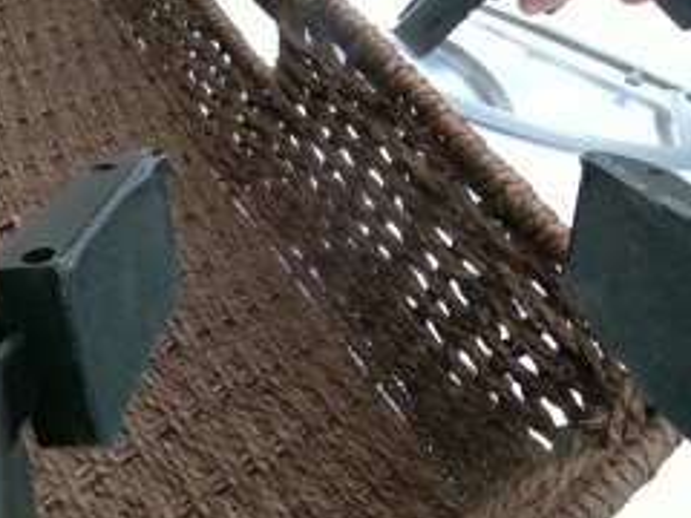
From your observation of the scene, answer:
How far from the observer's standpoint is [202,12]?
24.0 centimetres

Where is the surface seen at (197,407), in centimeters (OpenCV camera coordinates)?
(-5.2, 5.2, 21.7)

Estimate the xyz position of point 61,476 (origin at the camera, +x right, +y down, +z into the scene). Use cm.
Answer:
(-9.0, 6.9, 19.6)

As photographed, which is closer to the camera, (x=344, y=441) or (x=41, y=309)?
(x=41, y=309)

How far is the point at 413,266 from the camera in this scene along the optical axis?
0.188 m

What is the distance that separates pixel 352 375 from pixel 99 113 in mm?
163

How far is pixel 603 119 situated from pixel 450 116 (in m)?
0.238

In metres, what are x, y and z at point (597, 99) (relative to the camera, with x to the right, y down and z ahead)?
(0.145, -0.092, 0.361)

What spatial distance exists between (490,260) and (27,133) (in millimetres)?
211

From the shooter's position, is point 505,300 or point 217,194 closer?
point 505,300

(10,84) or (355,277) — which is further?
(10,84)

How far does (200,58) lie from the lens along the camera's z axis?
0.840ft

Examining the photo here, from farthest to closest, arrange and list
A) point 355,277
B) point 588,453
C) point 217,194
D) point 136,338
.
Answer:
point 217,194 → point 355,277 → point 588,453 → point 136,338

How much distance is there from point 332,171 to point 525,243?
81mm

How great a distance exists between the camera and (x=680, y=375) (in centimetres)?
8.7

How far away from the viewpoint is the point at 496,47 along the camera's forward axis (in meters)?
0.368

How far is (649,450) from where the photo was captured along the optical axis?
11.3cm

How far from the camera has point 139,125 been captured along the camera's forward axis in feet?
0.919

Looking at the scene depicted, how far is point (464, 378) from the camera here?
7.40 inches

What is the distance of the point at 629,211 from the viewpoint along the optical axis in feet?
0.320

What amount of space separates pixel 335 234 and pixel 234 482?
9.0cm

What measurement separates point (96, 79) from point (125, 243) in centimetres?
22.9

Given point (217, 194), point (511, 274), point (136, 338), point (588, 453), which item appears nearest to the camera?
point (136, 338)
